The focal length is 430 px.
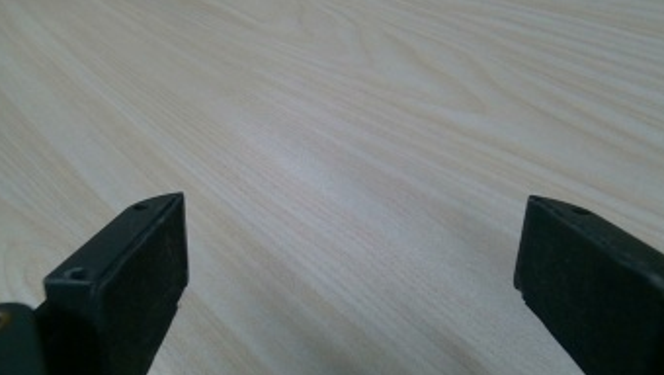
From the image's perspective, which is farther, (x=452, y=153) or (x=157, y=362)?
(x=452, y=153)

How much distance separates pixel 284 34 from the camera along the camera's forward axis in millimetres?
222

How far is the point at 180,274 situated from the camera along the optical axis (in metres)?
0.094

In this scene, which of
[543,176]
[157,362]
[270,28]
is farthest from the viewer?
[270,28]

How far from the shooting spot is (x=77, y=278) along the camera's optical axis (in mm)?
61

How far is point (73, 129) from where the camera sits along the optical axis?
7.69 inches

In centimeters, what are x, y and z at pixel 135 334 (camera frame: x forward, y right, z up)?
(7.2, -3.4, -2.6)

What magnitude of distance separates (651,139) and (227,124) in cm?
16.8

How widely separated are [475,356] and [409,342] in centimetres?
1.9

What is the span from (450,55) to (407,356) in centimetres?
13.8

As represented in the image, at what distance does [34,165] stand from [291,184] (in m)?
0.121

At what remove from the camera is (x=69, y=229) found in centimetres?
16.2

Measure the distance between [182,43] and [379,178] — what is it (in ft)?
0.456

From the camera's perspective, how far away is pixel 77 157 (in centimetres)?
18.5

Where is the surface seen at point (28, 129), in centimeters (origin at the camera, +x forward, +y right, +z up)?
(19.8, -14.9, 2.8)

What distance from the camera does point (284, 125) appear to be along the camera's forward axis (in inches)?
7.26

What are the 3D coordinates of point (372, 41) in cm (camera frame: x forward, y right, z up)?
(21.2, 2.0, 7.3)

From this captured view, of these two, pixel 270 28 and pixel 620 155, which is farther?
pixel 270 28

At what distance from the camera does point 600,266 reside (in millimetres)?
75

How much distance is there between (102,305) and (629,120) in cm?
19.0

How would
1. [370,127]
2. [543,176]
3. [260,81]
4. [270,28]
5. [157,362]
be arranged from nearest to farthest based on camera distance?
[157,362] → [543,176] → [370,127] → [260,81] → [270,28]

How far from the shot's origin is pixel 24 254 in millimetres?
158

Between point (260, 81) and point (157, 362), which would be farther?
point (260, 81)
